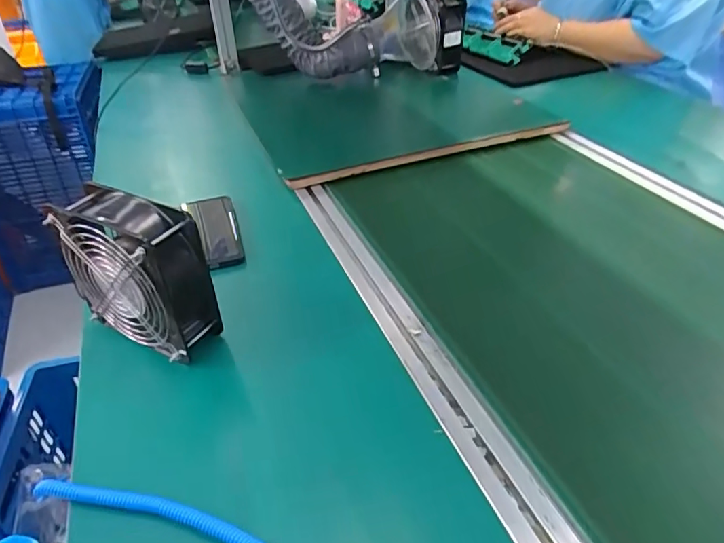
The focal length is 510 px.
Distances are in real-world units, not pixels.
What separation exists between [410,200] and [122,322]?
475 millimetres

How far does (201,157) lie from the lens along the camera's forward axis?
951mm

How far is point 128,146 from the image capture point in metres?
1.010

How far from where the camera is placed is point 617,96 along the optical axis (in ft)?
3.727

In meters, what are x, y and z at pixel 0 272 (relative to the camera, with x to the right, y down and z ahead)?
(-1.261, 0.003, 1.664)

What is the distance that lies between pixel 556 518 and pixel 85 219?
438mm

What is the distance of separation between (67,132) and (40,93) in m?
0.129

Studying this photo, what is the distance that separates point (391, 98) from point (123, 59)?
796 mm

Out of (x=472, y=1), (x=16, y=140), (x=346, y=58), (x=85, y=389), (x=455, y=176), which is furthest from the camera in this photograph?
(x=472, y=1)

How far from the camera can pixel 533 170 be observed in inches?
32.22

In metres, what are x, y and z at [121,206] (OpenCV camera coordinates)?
(-0.223, -0.061, 0.451)

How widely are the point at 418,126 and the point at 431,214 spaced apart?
41.5cm

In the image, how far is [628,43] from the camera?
112.0 cm

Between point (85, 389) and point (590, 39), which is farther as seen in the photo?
point (590, 39)

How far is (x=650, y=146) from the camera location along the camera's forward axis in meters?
1.149

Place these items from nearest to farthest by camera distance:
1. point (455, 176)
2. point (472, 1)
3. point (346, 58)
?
point (455, 176)
point (346, 58)
point (472, 1)

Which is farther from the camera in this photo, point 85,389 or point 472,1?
point 472,1

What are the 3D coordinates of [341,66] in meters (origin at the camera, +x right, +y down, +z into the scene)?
(-0.044, -0.427, 1.057)

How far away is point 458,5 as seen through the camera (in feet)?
3.265

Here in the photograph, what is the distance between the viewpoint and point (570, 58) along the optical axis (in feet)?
3.726

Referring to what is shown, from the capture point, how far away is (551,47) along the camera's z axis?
1.145 metres

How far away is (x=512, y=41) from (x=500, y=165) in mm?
512

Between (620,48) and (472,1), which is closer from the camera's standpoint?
(620,48)
